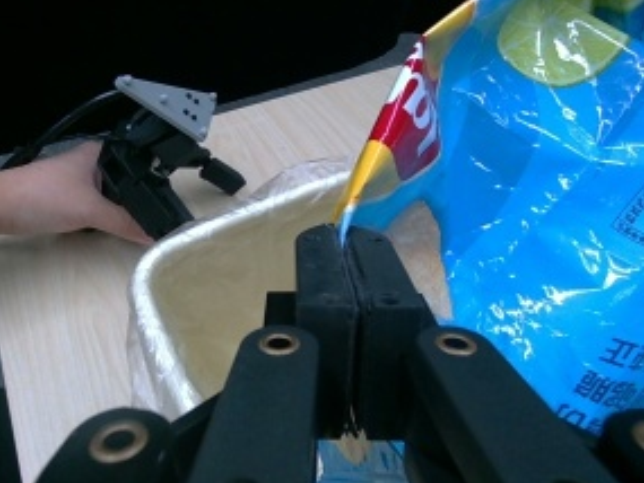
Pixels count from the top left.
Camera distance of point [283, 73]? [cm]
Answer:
Point [283, 73] sits about 108.7 cm away.
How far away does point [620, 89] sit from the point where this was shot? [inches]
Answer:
Estimated at 7.2 in.
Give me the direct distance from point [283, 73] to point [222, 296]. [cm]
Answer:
89.9 cm or so.
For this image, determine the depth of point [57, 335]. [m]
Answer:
Roughly 0.363 m.
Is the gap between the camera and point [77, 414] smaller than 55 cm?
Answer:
Yes
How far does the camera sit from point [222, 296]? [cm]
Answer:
It's roughly 28.8 cm from the lens.
